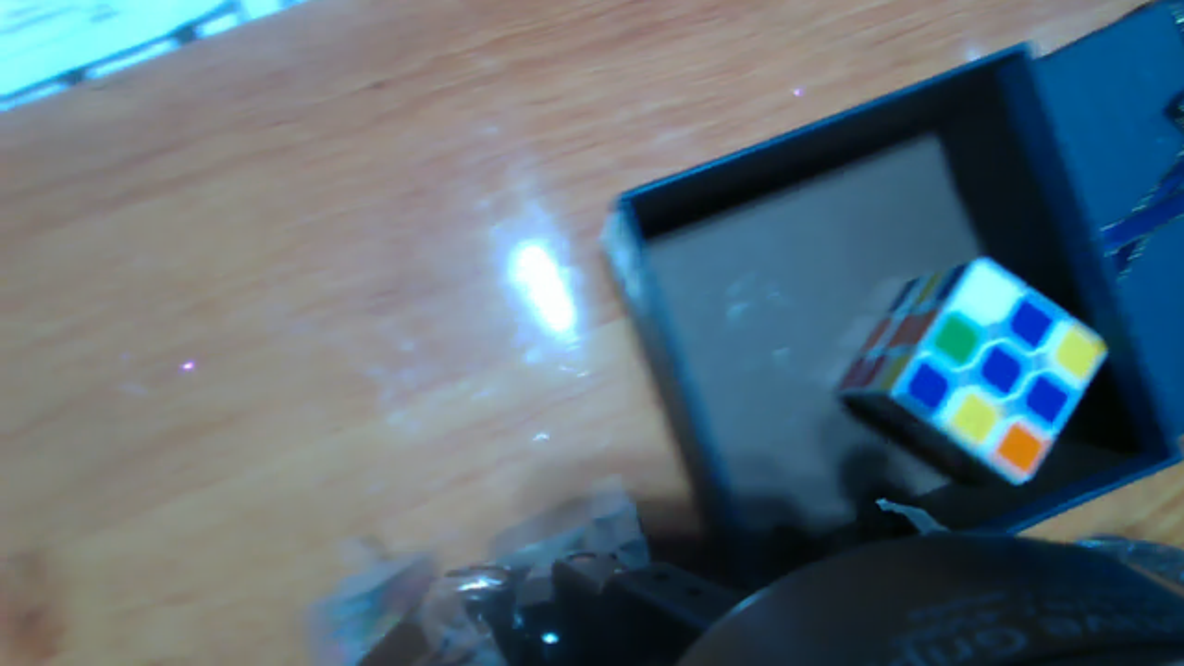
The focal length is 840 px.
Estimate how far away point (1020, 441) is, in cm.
28.1
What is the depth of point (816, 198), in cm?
34.1
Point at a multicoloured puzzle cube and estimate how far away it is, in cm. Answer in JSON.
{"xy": [975, 363], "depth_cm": 28.2}
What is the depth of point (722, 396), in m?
0.333
